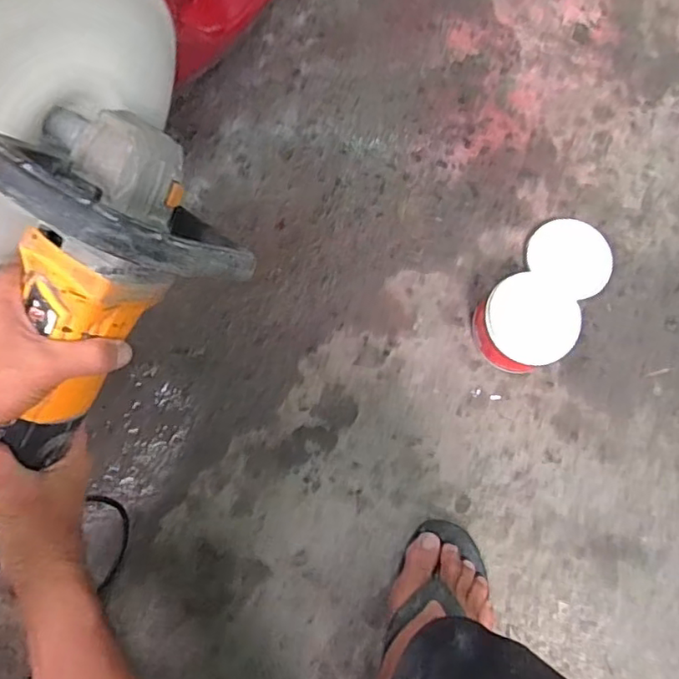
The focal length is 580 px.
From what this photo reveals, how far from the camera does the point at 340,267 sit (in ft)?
2.507

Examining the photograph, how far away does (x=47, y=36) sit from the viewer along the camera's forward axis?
36.0 centimetres

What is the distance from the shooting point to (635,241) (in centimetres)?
79.2

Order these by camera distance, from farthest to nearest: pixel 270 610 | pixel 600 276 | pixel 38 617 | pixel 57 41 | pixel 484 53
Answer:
1. pixel 484 53
2. pixel 600 276
3. pixel 270 610
4. pixel 38 617
5. pixel 57 41

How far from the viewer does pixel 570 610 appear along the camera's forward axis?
67.4 cm

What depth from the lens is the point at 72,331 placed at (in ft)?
1.325

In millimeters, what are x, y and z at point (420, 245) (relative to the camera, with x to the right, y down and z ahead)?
(107, -126, 772)

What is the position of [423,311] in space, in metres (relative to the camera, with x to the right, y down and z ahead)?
(0.108, -0.037, 0.751)

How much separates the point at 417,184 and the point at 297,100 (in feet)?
0.694

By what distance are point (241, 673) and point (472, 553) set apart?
0.937ft

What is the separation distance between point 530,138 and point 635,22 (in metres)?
0.277

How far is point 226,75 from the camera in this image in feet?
2.682

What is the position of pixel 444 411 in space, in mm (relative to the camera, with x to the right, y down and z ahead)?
(129, 87, 724)

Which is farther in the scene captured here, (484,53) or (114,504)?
(484,53)

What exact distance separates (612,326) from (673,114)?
0.349m

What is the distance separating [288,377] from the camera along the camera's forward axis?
2.399ft

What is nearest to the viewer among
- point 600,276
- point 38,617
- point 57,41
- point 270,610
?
point 57,41

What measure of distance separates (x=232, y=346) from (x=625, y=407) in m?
0.499

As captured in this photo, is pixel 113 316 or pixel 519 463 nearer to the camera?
pixel 113 316

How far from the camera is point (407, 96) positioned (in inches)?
32.18

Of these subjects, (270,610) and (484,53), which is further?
(484,53)

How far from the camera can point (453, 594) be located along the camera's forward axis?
63.2 cm

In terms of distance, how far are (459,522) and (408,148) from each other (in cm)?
49.5
